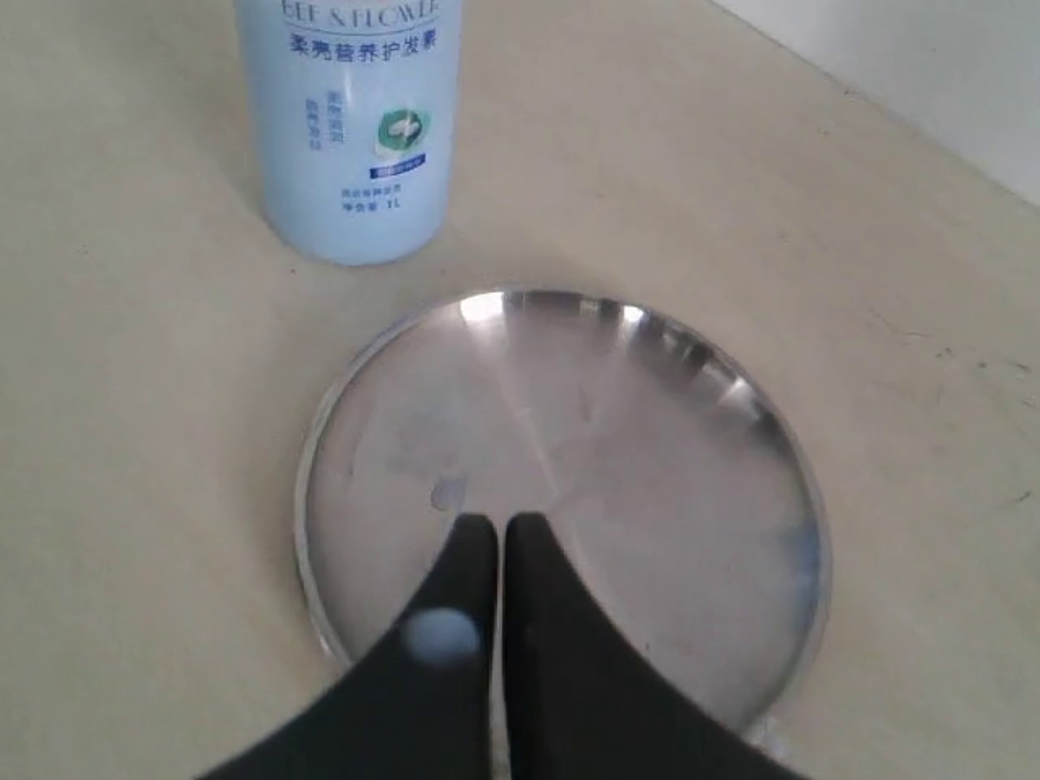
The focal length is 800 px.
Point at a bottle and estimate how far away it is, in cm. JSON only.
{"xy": [351, 80], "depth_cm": 29.0}
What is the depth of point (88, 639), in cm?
26.3
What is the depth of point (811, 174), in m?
0.466
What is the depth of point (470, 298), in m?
0.354
